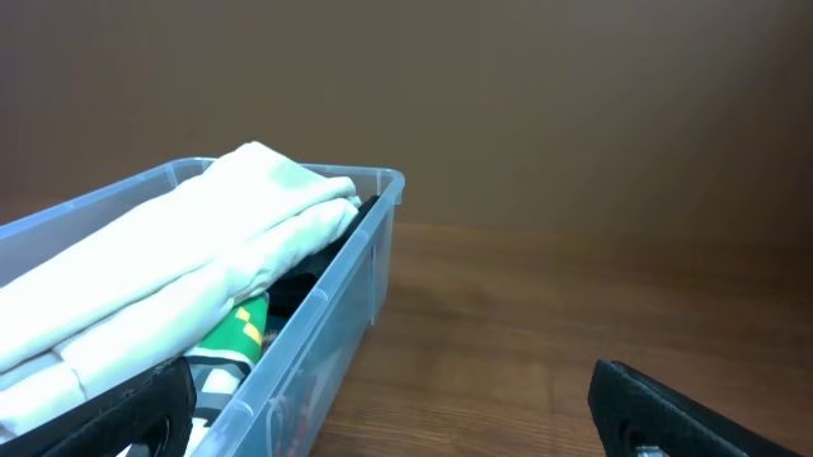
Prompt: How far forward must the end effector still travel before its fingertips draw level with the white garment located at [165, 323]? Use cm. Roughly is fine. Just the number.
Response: 12

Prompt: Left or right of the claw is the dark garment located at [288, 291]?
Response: left

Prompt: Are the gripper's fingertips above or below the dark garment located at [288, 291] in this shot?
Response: below

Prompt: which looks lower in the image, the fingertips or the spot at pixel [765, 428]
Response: the spot at pixel [765, 428]

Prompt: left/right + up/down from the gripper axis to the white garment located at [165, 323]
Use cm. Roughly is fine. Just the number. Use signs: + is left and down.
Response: (14, 8)

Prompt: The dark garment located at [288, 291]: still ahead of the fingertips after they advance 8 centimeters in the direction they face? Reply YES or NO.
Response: YES

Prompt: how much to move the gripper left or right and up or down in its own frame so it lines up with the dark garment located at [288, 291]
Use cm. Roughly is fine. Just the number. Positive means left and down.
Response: (9, 11)

